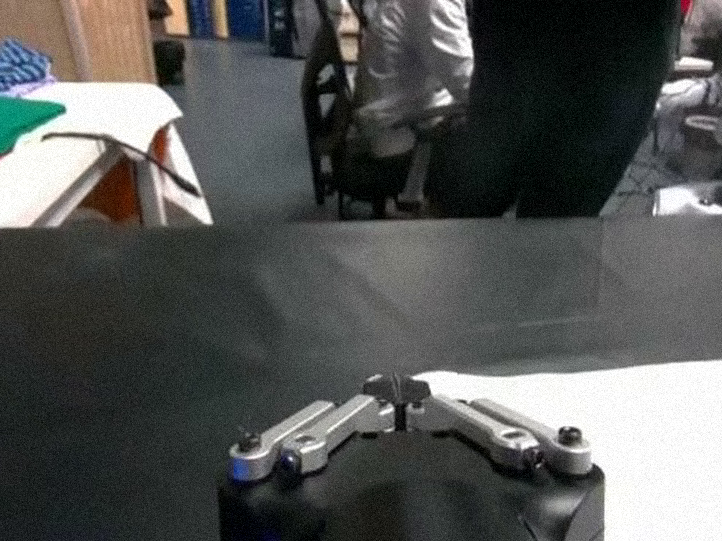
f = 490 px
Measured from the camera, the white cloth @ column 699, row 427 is 9.7 inches away.
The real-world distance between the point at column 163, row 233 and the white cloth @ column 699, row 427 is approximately 15.6 inches.
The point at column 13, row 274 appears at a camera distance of 13.9 inches.
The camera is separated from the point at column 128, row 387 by 10.5 inches.
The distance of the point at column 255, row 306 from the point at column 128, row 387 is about 3.6 inches.
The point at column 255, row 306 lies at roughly 12.9 inches from the camera.
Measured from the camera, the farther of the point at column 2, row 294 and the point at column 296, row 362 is the point at column 2, row 294.
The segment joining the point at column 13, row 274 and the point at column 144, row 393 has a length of 6.8 inches.
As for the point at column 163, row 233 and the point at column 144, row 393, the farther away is the point at column 163, row 233.
